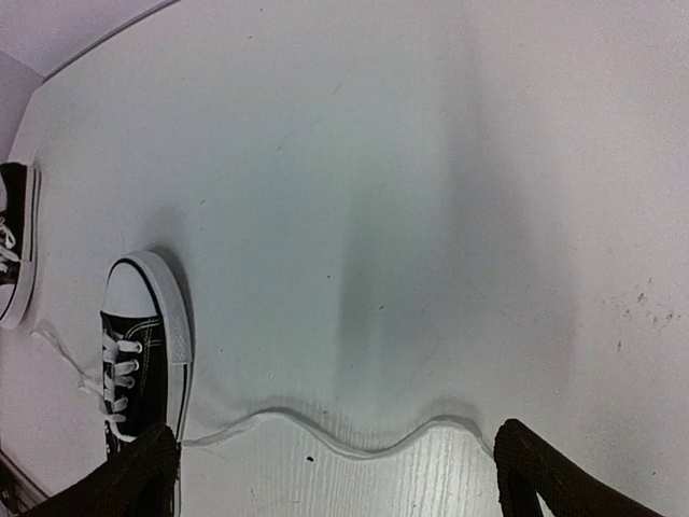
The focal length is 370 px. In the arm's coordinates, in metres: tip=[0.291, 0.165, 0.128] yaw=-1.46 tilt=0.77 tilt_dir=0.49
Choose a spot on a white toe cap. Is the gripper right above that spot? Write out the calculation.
White toe cap: at (127, 295)
Going straight down, the gripper lands at: (414, 390)
Gap right in the picture ≈ -0.209 m
Gap up in the picture ≈ 0.063 m
Picture right, in the arm's axes = (cos(yaw), sin(yaw)) = (cos(-1.46), sin(-1.46)) = (0.111, -0.994)
Picture up, in the arm's axes = (-sin(yaw), cos(yaw)) = (0.994, 0.111)
Move = gap right · picture right + gap up · picture up = -0.209 · (0.111, -0.994) + 0.063 · (0.994, 0.111) = (0.039, 0.215) m
New position = tip + move = (0.291, 0.165) + (0.039, 0.215) = (0.330, 0.380) m
Distance to move = √(0.039² + 0.215²) = 0.219 m
Lined up (within 0.02 m)? 0.219 ≥ 0.02, so no
